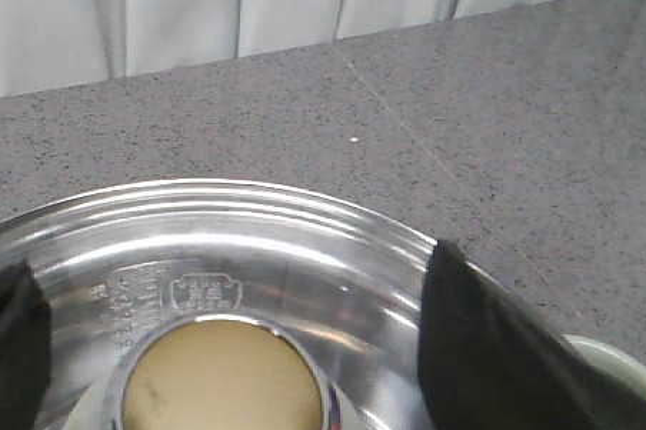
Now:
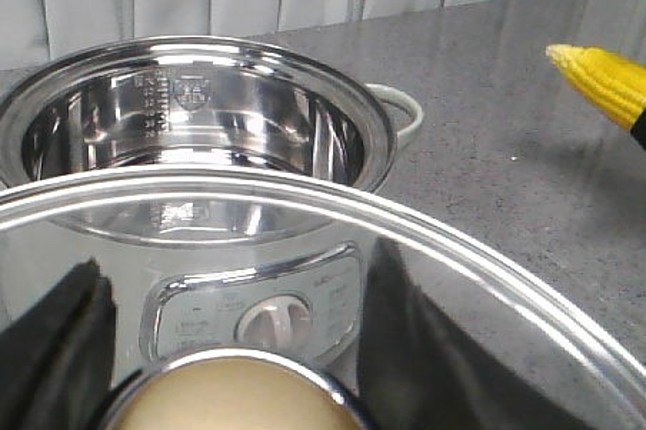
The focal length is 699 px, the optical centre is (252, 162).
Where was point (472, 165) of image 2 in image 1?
out of view
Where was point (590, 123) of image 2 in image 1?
out of view
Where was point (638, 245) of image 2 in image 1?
out of view
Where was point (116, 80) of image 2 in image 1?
hidden
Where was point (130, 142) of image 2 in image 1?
hidden
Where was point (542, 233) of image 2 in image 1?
out of view
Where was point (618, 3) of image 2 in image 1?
out of view
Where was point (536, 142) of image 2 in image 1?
out of view
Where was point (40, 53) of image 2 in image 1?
out of view
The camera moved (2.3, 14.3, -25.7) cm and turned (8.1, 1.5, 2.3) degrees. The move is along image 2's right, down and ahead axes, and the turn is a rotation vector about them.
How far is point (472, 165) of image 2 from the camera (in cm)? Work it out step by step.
Match in image 1: out of view, so can't triangulate
Depth ~ 63.8 cm
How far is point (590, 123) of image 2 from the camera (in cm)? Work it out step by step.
Match in image 1: out of view, so can't triangulate
Depth ~ 71.4 cm
